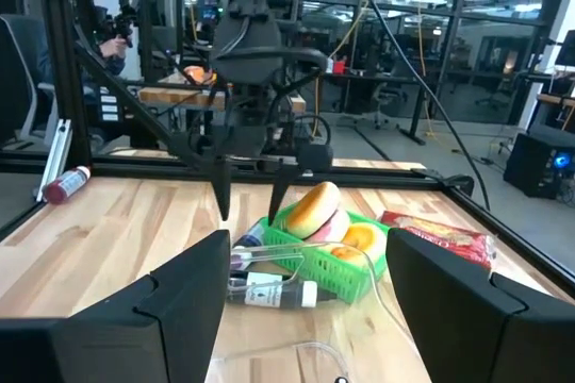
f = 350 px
From where the picture was taken, the basket is about 0.381 metres away.
The range from the camera to the white cap @ x=310, y=286 is 0.369 metres.
The longest side of the food @ x=314, y=209 is approximately 0.080 metres.
Between the food @ x=314, y=209 and the bottle @ x=74, y=179, the one that comes first in depth is the food.
